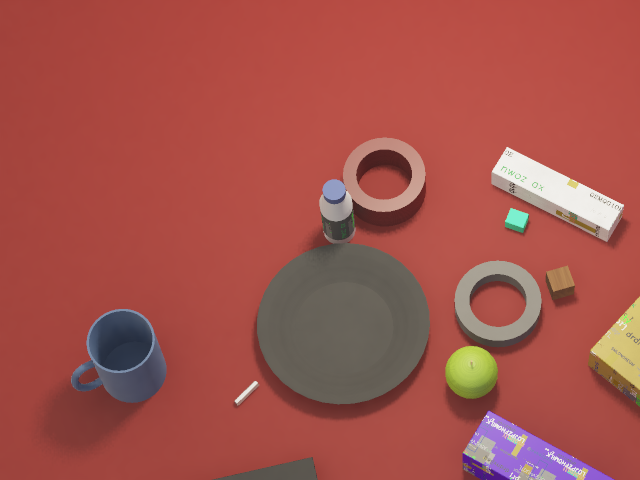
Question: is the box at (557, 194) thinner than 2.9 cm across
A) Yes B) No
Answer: B)

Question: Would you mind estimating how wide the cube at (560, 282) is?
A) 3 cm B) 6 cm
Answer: A)

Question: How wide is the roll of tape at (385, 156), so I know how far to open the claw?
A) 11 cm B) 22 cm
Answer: A)

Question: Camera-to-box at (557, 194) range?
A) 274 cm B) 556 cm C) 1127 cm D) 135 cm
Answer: A)

